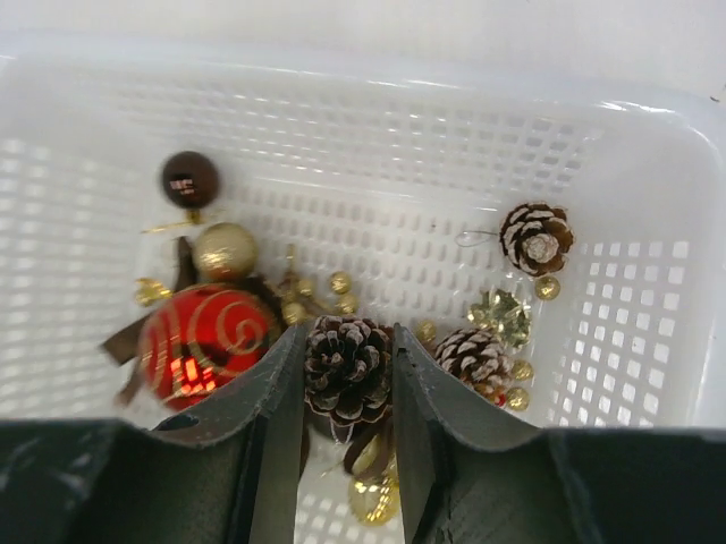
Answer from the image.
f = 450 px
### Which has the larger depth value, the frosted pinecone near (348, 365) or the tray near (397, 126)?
The tray

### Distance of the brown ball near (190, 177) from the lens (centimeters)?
27.3 centimeters

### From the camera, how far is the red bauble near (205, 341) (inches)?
9.0 inches

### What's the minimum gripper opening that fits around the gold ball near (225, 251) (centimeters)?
3.9 centimeters

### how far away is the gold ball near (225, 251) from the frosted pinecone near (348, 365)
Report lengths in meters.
0.162 meters

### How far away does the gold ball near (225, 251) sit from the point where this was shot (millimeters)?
265 millimeters

